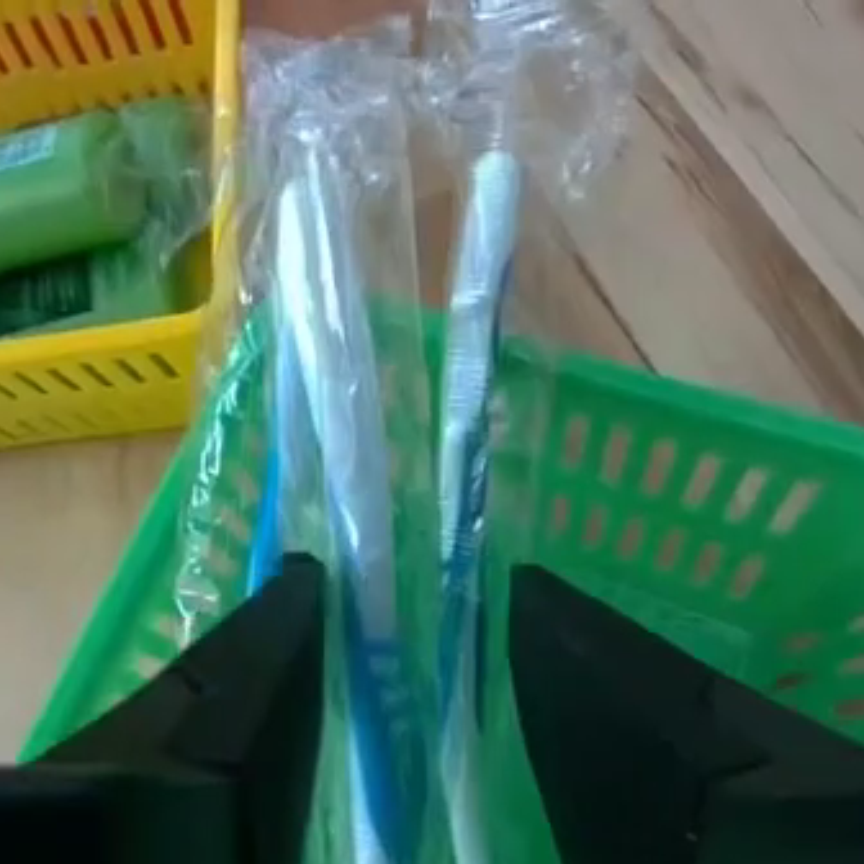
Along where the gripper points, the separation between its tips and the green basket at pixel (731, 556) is 1.5 in.
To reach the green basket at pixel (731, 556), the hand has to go right.
